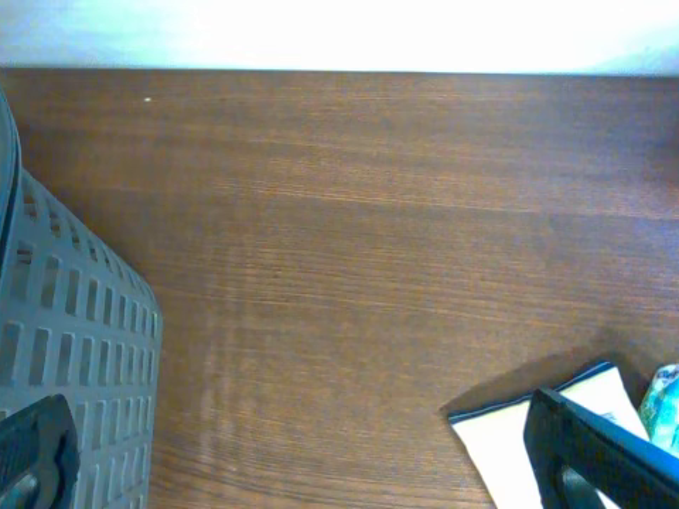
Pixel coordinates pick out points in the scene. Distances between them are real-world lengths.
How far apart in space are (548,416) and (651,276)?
41.3 centimetres

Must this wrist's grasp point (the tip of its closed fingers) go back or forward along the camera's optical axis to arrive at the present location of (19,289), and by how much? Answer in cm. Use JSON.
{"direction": "forward", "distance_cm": 10.0}

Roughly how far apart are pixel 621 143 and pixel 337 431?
0.384 meters

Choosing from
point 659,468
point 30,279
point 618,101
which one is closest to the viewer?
point 659,468

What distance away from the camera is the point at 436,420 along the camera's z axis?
1.302 feet

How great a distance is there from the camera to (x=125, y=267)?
345 millimetres

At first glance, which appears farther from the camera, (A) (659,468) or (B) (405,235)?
(B) (405,235)

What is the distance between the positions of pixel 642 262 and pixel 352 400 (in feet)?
0.943

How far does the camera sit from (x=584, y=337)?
41.3 cm

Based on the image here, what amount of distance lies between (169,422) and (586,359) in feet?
1.211

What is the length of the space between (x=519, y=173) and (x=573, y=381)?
19.5cm

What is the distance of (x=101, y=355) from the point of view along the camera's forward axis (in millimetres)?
283

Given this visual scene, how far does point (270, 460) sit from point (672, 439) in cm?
30.7

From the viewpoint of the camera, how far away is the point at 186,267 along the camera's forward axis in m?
0.440

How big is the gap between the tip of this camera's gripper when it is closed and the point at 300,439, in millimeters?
326

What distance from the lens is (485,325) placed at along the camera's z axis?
0.419 m

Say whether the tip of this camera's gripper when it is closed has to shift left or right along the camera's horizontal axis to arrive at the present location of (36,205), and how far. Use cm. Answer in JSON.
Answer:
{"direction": "left", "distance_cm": 13.9}

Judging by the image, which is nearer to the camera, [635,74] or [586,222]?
[586,222]

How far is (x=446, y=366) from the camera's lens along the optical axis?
40.9 centimetres

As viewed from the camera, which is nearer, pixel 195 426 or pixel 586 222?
pixel 195 426

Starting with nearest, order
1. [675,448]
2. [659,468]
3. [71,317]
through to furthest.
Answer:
[659,468] < [71,317] < [675,448]

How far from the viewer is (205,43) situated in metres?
0.468

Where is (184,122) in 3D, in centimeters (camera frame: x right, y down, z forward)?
(-16.8, -14.3, 48.5)

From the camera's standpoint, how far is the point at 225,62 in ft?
1.624

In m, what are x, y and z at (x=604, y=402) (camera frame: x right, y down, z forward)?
(0.211, 0.118, 0.381)

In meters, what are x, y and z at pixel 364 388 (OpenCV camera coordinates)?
(0.021, 0.117, 0.406)

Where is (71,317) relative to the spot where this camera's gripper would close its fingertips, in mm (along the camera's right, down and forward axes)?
(-139, 1, 146)
